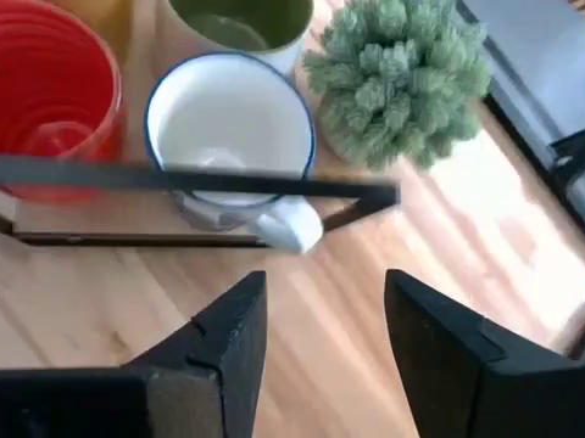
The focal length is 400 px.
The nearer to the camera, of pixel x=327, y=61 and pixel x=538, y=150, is pixel x=327, y=61.
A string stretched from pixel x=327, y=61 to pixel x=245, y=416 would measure 28 centimeters.
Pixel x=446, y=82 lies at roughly 28 centimeters from the camera.
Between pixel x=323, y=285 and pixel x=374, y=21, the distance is 22 centimeters.
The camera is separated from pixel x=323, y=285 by 35 centimeters.
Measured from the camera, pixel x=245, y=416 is 8 centimeters away.
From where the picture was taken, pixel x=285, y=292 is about 34 centimeters away.
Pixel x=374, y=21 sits 29 centimeters from the camera.
